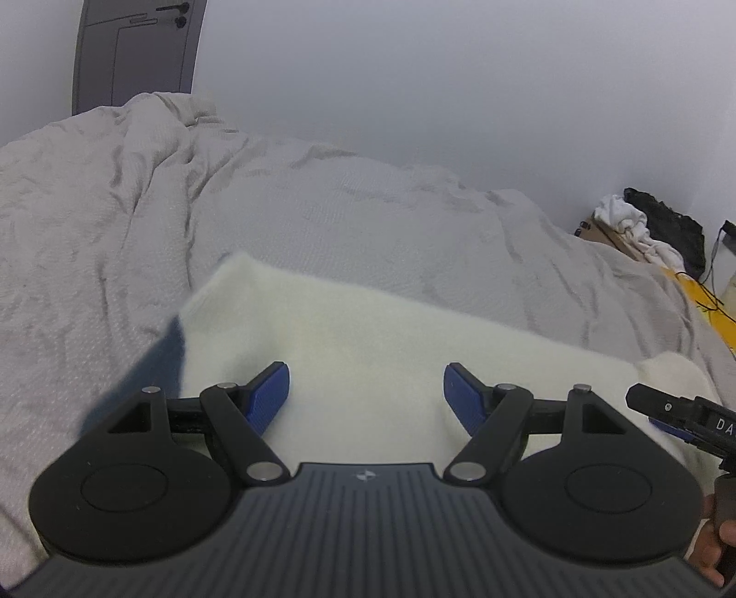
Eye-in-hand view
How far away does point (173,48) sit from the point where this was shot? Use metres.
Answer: 1.059
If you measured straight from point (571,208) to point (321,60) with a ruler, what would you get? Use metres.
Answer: 1.051
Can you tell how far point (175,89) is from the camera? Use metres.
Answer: 1.177
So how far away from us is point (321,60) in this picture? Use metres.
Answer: 1.031
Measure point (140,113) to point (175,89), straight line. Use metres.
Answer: 0.879
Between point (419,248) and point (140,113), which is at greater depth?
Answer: point (140,113)
